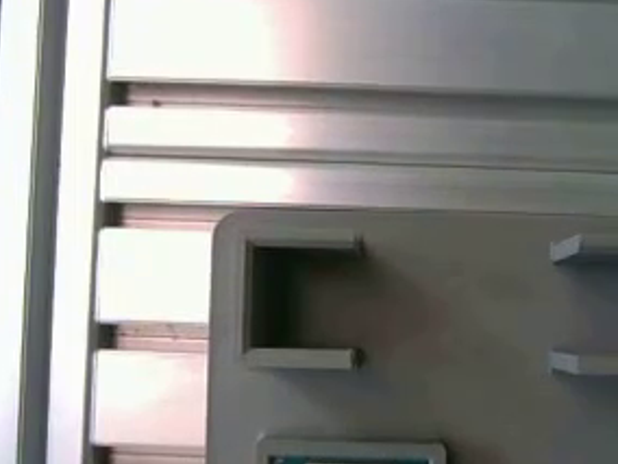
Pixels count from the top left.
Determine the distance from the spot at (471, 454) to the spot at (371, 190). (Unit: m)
0.090 m
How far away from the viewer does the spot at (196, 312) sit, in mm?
286 mm
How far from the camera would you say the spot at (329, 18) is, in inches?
11.4 in
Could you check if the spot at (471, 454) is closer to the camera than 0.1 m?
no
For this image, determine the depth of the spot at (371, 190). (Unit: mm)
283 mm
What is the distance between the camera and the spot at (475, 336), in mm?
269 mm
